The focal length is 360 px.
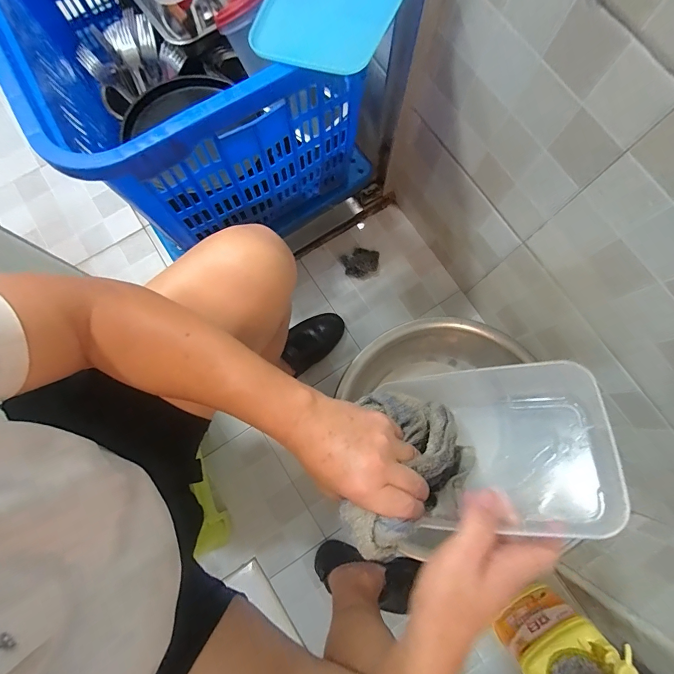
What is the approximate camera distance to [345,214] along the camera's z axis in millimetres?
900

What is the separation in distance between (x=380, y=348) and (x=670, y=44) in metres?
0.546

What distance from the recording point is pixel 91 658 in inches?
9.31

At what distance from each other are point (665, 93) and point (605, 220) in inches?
6.00

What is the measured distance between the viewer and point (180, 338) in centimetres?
32.8

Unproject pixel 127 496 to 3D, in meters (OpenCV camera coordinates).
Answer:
(-0.191, 0.146, 0.327)

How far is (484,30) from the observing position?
0.470m

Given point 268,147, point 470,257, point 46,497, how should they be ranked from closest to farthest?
point 46,497 → point 268,147 → point 470,257

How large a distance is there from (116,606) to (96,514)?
0.069 metres

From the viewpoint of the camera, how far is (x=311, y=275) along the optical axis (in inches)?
35.05

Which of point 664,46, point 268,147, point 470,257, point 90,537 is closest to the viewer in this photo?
point 90,537

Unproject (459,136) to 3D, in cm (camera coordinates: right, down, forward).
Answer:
(20.8, -34.2, 60.9)

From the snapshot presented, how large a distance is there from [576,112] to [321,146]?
1.173 ft

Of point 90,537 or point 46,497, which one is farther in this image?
point 90,537

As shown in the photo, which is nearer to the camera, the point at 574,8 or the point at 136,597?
the point at 136,597

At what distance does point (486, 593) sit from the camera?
0.275 metres

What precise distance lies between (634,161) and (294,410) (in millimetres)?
463

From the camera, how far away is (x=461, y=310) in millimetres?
887

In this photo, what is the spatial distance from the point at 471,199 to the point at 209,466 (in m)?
0.792

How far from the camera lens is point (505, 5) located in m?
0.430

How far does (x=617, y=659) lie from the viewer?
1.826 feet

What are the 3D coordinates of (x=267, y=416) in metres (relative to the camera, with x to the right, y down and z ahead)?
(-0.066, 0.075, 0.335)

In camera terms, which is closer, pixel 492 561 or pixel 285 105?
pixel 492 561
